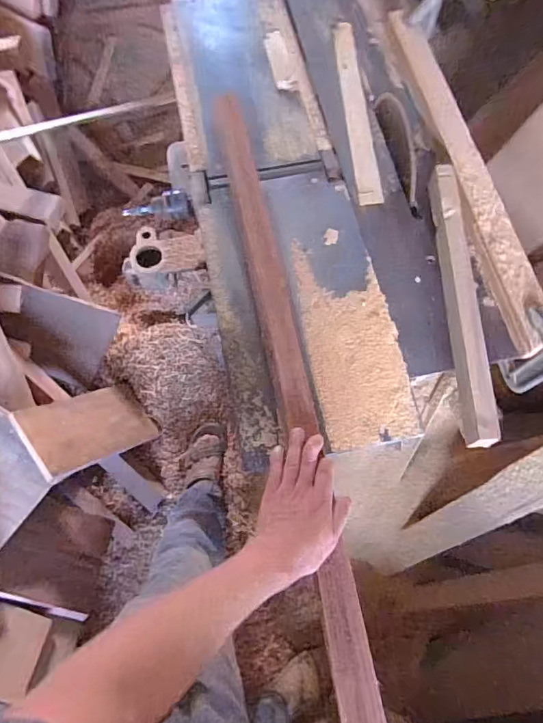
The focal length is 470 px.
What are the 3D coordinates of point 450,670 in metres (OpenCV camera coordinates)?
(0.385, 0.666, 1.016)

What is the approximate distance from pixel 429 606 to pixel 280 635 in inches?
14.99

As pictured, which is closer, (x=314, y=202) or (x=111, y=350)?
(x=314, y=202)

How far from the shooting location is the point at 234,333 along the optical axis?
73.6 centimetres

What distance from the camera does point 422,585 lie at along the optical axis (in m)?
1.078

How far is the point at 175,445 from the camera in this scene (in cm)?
125.2

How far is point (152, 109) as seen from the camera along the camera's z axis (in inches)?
68.27

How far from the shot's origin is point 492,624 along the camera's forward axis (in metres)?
0.968

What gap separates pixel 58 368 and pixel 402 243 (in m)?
0.919

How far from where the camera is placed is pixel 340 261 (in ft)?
2.531

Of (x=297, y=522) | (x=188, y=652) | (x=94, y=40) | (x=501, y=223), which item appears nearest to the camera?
(x=188, y=652)

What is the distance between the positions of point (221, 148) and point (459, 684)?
3.864 feet

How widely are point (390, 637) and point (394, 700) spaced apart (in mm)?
125

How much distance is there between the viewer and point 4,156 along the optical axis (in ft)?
4.641

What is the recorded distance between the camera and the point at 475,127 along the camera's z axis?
46.89 inches

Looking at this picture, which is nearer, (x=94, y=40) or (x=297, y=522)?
(x=297, y=522)

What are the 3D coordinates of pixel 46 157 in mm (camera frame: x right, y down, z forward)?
(-762, -690, 1595)

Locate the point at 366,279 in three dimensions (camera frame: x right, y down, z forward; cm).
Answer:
(15.4, -13.3, 76.1)

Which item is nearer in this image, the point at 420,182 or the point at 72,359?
the point at 420,182

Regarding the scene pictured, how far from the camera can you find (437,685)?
102.9 centimetres

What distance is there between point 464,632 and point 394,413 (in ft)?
2.115

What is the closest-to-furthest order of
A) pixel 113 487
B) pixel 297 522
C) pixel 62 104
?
1. pixel 297 522
2. pixel 113 487
3. pixel 62 104

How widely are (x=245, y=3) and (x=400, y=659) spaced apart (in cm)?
148.0
